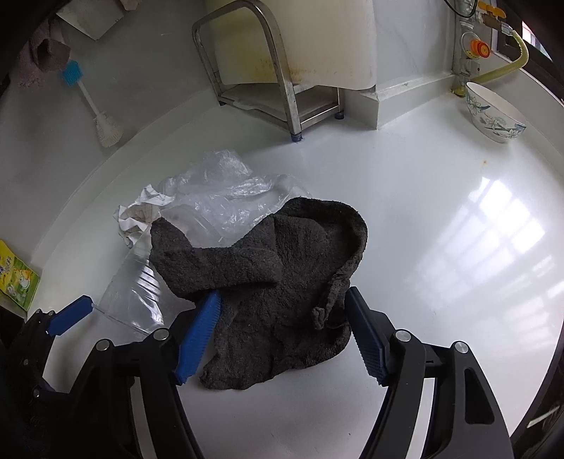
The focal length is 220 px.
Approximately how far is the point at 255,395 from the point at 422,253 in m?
0.15

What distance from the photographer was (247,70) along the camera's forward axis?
0.20m

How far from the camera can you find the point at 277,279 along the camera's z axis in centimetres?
11.2

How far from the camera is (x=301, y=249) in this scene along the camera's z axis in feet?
0.42

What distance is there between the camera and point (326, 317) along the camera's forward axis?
0.348 ft

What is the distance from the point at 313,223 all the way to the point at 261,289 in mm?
51

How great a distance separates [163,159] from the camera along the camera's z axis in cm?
26.6

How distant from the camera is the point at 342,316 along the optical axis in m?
0.11

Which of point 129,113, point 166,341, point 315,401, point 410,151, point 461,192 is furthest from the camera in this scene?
point 129,113

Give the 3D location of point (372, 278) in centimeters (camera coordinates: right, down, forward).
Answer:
(5.9, 2.5, 13.4)

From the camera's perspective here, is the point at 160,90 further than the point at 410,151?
Yes

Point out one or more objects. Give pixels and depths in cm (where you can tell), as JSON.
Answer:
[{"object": "yellow-green packet", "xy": [18, 279]}, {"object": "white counter", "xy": [441, 230], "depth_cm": 13.9}, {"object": "cup", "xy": [138, 286]}, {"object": "dark grey cloth", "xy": [275, 282], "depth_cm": 11.3}]

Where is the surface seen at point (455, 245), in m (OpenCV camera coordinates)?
(0.135, 0.004, 0.130)

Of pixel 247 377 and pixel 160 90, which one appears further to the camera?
pixel 160 90

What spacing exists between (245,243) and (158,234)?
0.173 ft

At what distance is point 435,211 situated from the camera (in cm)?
14.8

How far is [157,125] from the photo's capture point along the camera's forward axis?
28.4 cm

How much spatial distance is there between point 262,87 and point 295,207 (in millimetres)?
238
